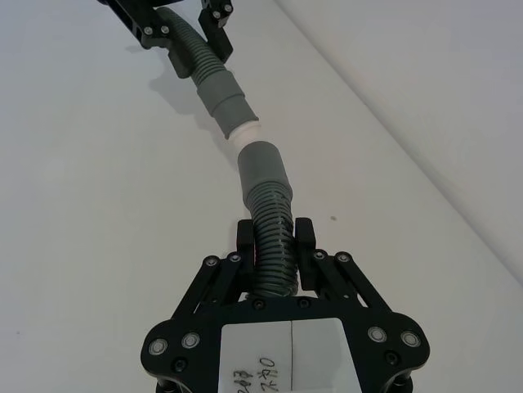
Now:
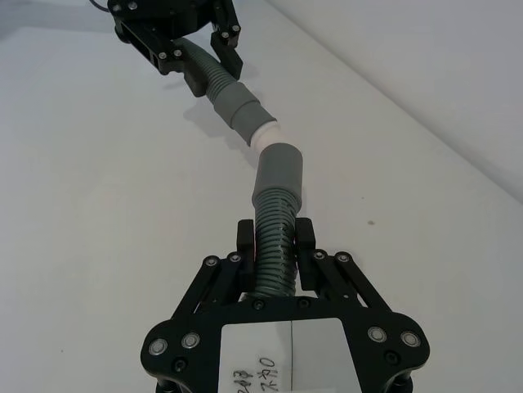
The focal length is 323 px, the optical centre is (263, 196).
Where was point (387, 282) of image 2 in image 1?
hidden
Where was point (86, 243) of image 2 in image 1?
[40, 221]
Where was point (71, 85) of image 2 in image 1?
[19, 26]
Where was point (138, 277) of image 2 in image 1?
[100, 263]
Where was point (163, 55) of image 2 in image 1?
[149, 30]
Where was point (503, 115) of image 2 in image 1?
[460, 138]
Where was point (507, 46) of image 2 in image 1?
[475, 77]
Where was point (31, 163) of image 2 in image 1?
out of view
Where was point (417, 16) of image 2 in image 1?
[401, 27]
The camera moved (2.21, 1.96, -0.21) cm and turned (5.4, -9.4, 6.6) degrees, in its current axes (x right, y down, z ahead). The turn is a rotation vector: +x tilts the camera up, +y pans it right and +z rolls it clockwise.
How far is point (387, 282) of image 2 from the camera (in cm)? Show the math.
Match in image 1: hidden, so can't triangulate
Estimated depth: about 22.7 cm
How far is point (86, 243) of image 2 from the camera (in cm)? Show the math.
Match in image 1: (40, 221)
Lens distortion: small
Without the rotation = (40, 221) rotated by (-5.4, 9.4, -6.6) degrees = (114, 269)
Parallax in x = 114 - 86 = 28 px
Pixels from centre = 114 - 263 = -149 px
Depth = (focal length * move right - pixels from centre * move ahead) / parallax = (323 * 2.21 - (-149) * (-0.21)) / 28 = (713.83 - 31.29) / 28 = 682.54 / 28 = 24.4 cm
